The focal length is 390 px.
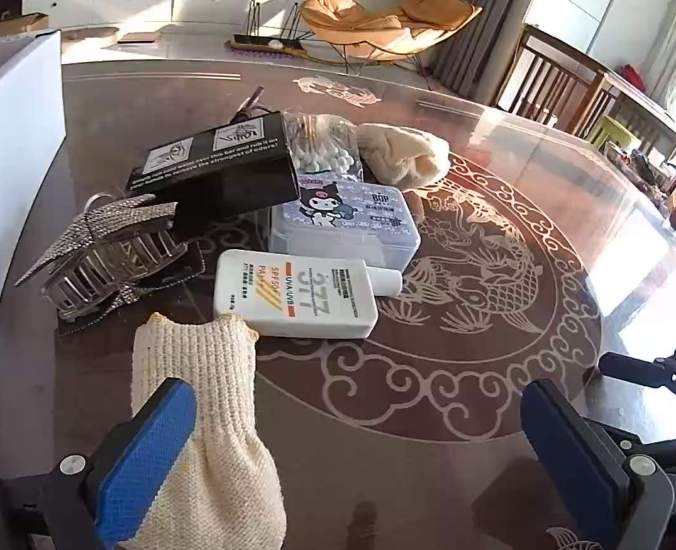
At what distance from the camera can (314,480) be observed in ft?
0.488

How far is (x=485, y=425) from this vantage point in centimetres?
18.7

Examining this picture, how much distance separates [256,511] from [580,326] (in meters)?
0.273

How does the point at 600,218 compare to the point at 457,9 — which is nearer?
the point at 600,218

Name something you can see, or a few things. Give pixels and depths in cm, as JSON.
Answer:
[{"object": "black box", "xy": [218, 164], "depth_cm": 18.7}, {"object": "table", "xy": [427, 494], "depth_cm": 15.4}, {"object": "white bottle", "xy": [296, 297], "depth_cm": 19.0}, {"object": "knitted pouch", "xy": [205, 437], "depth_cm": 12.4}, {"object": "sparkly hair clip", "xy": [108, 253], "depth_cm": 15.5}]

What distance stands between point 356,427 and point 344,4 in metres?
2.200

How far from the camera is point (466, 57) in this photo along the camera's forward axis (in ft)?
7.630

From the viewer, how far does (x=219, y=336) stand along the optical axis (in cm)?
15.4

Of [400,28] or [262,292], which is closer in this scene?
[262,292]

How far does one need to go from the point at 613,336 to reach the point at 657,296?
0.165 m

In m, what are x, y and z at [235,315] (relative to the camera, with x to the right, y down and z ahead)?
(-0.046, 0.018, 0.168)

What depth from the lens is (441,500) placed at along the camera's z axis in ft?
0.503

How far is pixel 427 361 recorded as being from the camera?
20.7cm

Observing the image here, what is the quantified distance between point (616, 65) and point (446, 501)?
3475mm

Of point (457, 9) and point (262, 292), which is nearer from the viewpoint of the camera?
point (262, 292)

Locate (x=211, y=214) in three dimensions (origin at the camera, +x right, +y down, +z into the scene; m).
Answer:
(-0.068, -0.032, 0.200)

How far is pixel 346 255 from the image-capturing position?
0.711 feet

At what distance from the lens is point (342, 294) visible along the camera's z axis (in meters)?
0.200
